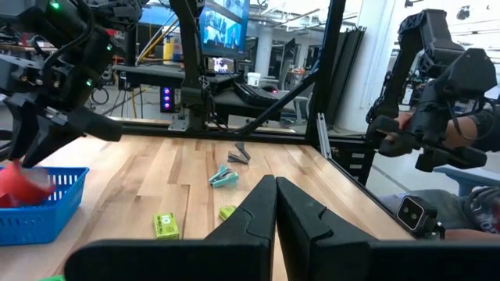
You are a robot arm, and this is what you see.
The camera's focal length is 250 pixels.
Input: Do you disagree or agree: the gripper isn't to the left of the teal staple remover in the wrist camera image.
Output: agree
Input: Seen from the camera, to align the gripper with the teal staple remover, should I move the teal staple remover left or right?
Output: right
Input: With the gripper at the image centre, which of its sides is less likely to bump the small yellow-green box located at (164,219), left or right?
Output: right
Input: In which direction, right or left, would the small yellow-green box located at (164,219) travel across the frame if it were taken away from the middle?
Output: left
